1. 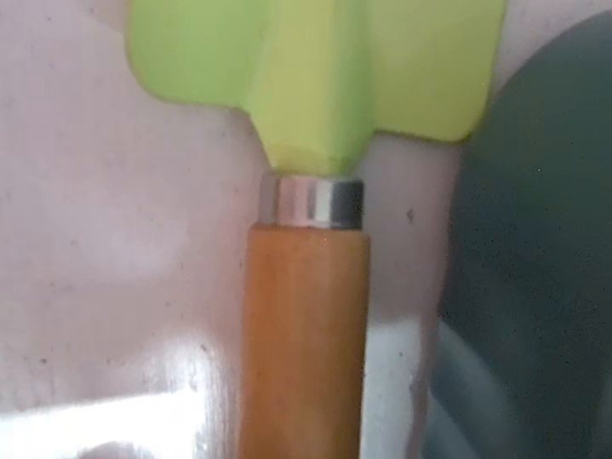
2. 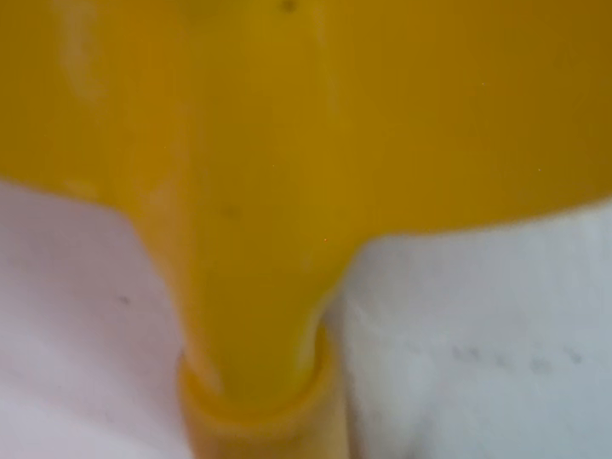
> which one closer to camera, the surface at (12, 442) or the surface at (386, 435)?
the surface at (386, 435)
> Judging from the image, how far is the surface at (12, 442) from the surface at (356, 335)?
9.7 cm
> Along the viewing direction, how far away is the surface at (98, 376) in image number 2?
9.2 cm
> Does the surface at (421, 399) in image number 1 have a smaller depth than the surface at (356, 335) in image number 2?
no
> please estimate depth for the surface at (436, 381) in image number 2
6.9 cm
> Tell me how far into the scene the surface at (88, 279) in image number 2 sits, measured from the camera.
7.3 cm
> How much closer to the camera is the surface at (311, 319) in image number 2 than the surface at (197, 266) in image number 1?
5.1 cm
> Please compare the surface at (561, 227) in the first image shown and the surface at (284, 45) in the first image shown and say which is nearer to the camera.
the surface at (561, 227) in the first image shown
